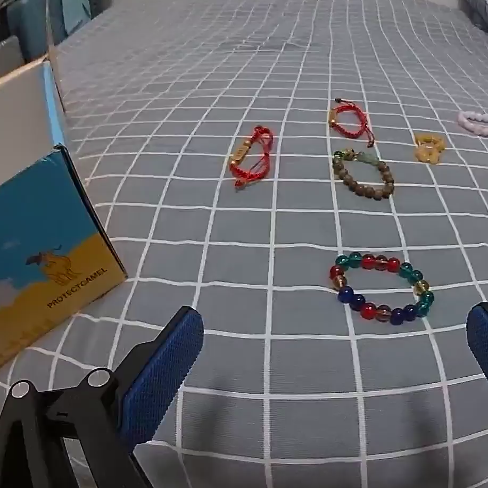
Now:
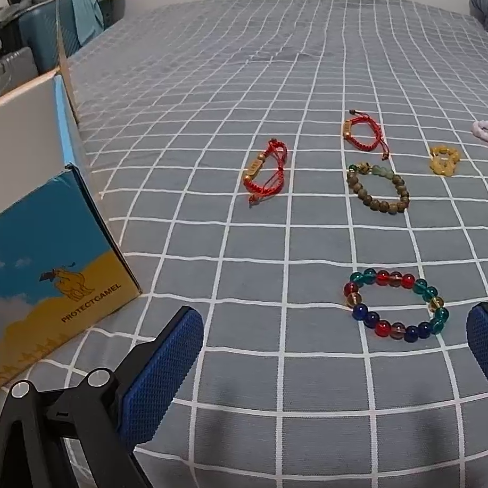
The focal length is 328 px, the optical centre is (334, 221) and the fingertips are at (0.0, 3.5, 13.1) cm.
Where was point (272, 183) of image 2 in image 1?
[258, 168]
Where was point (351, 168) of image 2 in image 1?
[336, 155]
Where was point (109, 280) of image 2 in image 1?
[95, 264]
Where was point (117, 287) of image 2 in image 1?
[103, 271]
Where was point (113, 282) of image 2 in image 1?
[99, 266]
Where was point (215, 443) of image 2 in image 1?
[202, 428]
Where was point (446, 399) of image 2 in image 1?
[433, 381]
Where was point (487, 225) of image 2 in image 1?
[472, 212]
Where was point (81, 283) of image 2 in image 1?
[67, 267]
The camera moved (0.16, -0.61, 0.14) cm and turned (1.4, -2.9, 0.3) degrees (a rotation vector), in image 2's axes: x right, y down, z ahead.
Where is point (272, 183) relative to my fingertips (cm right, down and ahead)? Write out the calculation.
Match in image 1: (258, 168)
Lens distortion: small
Corrected for the turn = (258, 168) rotated by (-1.4, 2.9, -0.3) degrees = (275, 177)
Disparity in y = 177 - 183 = -6 px, too small to triangulate
Depth ≈ 29.5 cm
Right of the camera = (x - centre x) × depth / focal length = (272 - 334) × 29.5 / 328 = -5.6 cm
Down from the camera = (y - centre y) × depth / focal length = (183 - 221) × 29.5 / 328 = -3.4 cm
From the fingertips = (right, down, depth) - fingertips = (-5.6, -3.4, 29.5) - (0.0, 3.5, 13.1) = (-5.6, -6.9, 16.4) cm
Between the fingers? no
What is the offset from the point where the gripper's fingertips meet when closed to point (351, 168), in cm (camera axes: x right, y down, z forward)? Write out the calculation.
Match in image 1: (336, 155)
Lens distortion: small
Corrected for the turn = (336, 155) rotated by (-1.4, 2.9, -0.3) degrees = (352, 163)
Disparity in y = 163 - 168 = -5 px, too small to triangulate
Depth ≈ 30.5 cm
Right of the camera = (x - centre x) × depth / focal length = (351 - 334) × 30.5 / 328 = 1.6 cm
Down from the camera = (y - centre y) × depth / focal length = (168 - 221) × 30.5 / 328 = -4.9 cm
From the fingertips = (right, down, depth) - fingertips = (1.6, -4.9, 30.5) - (0.0, 3.5, 13.1) = (1.6, -8.4, 17.4) cm
Between the fingers? no
